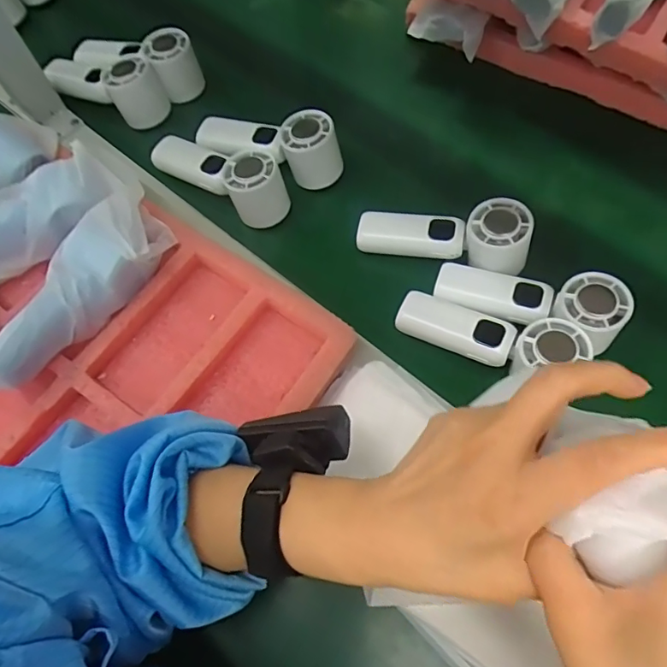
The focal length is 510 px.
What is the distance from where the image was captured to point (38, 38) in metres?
0.66

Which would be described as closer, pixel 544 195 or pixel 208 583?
pixel 208 583

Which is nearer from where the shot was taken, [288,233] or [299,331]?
[299,331]

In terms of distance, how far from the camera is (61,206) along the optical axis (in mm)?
445

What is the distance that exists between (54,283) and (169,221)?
118 mm

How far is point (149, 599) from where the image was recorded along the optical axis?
28.0 cm

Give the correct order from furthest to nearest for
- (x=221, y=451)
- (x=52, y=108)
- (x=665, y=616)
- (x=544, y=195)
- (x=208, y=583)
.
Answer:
(x=544, y=195) > (x=52, y=108) > (x=221, y=451) > (x=208, y=583) > (x=665, y=616)

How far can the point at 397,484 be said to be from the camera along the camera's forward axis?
10.11 inches

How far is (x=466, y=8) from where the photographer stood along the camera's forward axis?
54.0 cm

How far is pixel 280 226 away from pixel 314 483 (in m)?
0.31

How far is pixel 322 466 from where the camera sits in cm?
31.5

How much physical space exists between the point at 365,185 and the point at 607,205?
1.005 feet

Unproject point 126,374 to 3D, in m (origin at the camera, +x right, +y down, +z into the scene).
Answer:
(-0.182, 0.036, 0.444)

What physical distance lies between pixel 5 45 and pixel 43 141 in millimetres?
102

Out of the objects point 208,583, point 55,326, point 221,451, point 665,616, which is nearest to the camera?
point 665,616

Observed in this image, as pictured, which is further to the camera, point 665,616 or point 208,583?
point 208,583

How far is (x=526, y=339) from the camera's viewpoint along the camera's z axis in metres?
0.40

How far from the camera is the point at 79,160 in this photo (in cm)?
46.1

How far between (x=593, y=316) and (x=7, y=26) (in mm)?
603

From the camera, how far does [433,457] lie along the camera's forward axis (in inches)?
9.71

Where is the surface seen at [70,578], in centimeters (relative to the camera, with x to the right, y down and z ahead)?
(-12.3, 11.4, 23.5)

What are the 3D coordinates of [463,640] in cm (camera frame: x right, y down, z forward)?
(9.0, 21.3, 35.0)

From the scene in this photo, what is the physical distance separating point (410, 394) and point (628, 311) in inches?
7.21
